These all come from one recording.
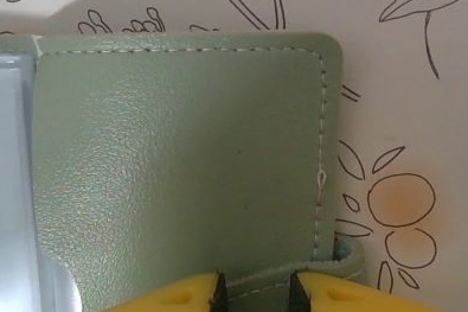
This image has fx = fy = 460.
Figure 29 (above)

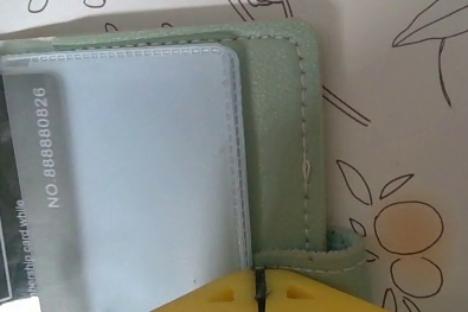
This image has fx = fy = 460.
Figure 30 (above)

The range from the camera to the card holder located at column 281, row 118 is 8.8 centimeters.
